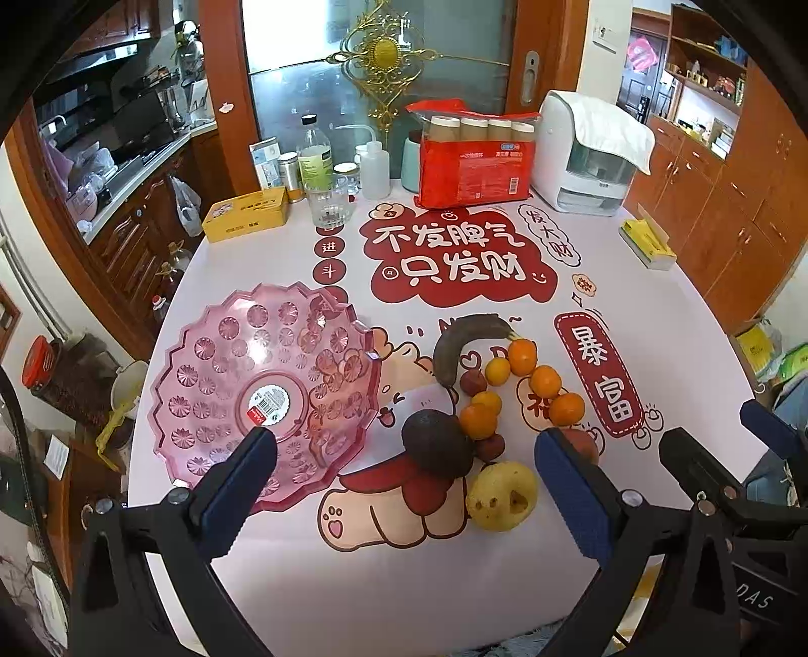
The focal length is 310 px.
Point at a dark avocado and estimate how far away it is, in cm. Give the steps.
Pixel: (433, 436)
Edges: (414, 460), (462, 429)
Apparent size = √((462 − 414)² + (460 − 429)²) = 57 px
True size ≈ 5.5 cm
Distance = focal length × true size / apparent size = 310 × 5.5 / 57 = 29.9 cm
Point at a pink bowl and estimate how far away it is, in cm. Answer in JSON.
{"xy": [290, 361], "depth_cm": 37.7}
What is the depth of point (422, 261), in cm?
50.4
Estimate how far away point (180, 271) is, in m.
1.272
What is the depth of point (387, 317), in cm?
43.3
